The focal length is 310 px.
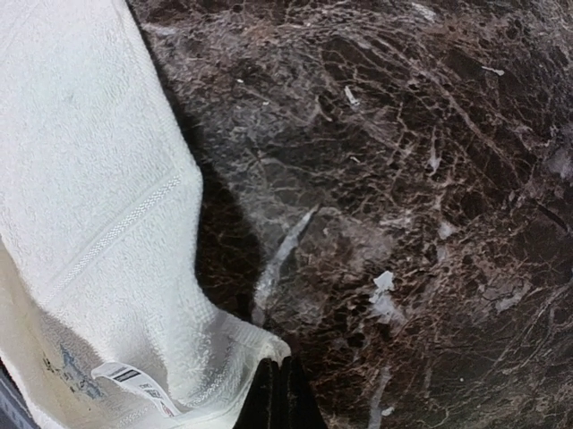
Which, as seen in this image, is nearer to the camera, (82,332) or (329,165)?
(329,165)

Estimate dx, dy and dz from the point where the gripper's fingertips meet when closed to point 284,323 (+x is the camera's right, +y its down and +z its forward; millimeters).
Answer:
(2, -16, 4)

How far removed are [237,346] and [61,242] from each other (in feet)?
0.285

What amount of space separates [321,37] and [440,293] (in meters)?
0.089

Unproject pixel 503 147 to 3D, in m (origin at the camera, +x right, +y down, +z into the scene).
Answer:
(0.071, -0.021, 0.077)

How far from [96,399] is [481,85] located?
21.0 centimetres

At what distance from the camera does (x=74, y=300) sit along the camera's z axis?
0.363 ft

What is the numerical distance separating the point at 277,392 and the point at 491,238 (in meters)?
0.080

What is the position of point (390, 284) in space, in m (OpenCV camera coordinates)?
(0.035, 0.022, 0.089)

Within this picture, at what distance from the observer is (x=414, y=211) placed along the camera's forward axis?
85 mm

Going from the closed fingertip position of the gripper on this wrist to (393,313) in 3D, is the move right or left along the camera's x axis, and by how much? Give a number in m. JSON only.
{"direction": "right", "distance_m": 0.036}

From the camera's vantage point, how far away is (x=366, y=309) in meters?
0.092

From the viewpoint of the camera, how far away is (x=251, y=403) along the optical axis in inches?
2.59

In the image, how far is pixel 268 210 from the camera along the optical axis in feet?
0.308

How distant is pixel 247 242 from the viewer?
0.097 m

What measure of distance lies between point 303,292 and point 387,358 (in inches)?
1.49

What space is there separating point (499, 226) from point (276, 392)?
84 mm

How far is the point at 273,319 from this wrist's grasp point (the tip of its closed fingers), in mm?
18

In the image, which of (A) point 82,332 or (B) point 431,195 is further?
(A) point 82,332

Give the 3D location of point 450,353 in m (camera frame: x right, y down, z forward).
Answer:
(0.060, 0.048, 0.088)

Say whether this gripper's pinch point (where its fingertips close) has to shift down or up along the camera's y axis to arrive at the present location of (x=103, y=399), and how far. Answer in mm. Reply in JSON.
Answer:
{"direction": "down", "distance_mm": 40}

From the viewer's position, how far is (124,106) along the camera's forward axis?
97mm

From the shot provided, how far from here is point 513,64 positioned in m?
0.072

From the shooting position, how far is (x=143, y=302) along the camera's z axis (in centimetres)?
10.3
